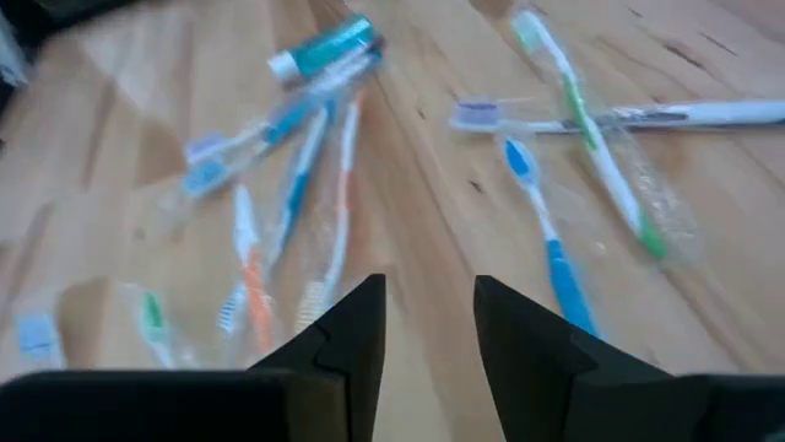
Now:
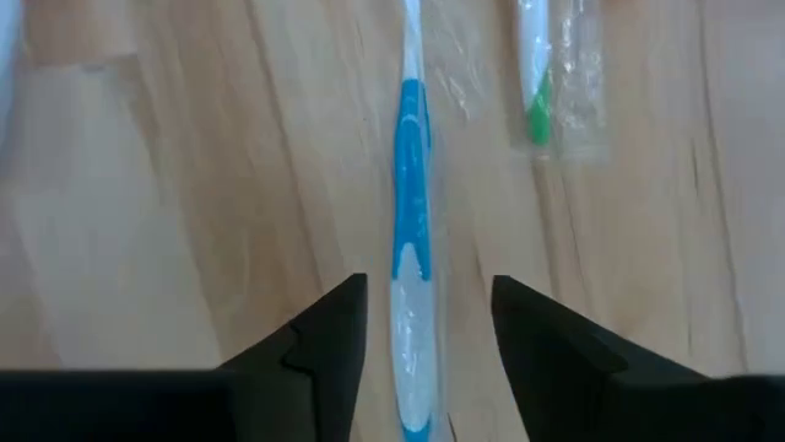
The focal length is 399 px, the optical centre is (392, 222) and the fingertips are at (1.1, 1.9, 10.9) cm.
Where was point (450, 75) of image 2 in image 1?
[578, 234]
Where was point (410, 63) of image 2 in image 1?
[548, 229]
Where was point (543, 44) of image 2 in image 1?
[629, 197]
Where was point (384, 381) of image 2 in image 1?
out of view
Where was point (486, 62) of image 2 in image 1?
[597, 218]
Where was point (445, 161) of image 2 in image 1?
[593, 282]
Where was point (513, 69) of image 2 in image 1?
[618, 219]
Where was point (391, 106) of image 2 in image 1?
[543, 256]
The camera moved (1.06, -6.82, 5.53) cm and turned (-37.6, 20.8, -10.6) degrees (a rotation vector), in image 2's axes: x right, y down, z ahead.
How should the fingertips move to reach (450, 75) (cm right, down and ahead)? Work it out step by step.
In image 1: (578, 234)
Lens distortion: small
With the camera's turn undone = (578, 234) rotated by (37.6, -20.8, 10.6) degrees = (457, -25)
Disparity in y = -25 - 75 = -100 px
Pixels from centre = -25 - 222 = -247 px
Depth = (focal length · move down - pixels from centre · move ahead) / disparity = (399 · (-6.82) - (-247) · 5.53) / (-100) = (-2721.18 - (-1365.91)) / (-100) = -1355.27 / (-100) = 13.6 cm
Right of the camera = (x - centre x) · depth / focal length = (450 - 392) · 13.6 / 399 = 2.0 cm
Down from the camera = (y - centre y) · depth / focal length = (75 - 222) · 13.6 / 399 = -5.0 cm
Offset = (right, down, depth) - fingertips = (2.0, -5.0, 13.6) - (1.1, 1.9, 10.9) = (0.9, -6.9, 2.7) cm
Would closing now pinch that exact spot? no
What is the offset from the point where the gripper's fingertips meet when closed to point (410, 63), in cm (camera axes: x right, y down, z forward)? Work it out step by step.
In image 1: (548, 229)
Lens distortion: small
With the camera's turn undone = (548, 229) rotated by (37.6, -20.8, 10.6) degrees = (430, -42)
Disparity in y = -42 - 63 = -105 px
Pixels from centre = -42 - 222 = -264 px
Depth = (focal length · move down - pixels from centre · move ahead) / disparity = (399 · (-6.82) - (-264) · 5.53) / (-105) = (-2721.18 - (-1459.92)) / (-105) = -1261.26 / (-105) = 12.0 cm
Right of the camera = (x - centre x) · depth / focal length = (410 - 392) · 12.0 / 399 = 0.5 cm
Down from the camera = (y - centre y) · depth / focal length = (63 - 222) · 12.0 / 399 = -4.8 cm
Offset = (right, down, depth) - fingertips = (0.5, -4.8, 12.0) - (1.1, 1.9, 10.9) = (-0.6, -6.7, 1.1) cm
Would closing now pinch that exact spot? no
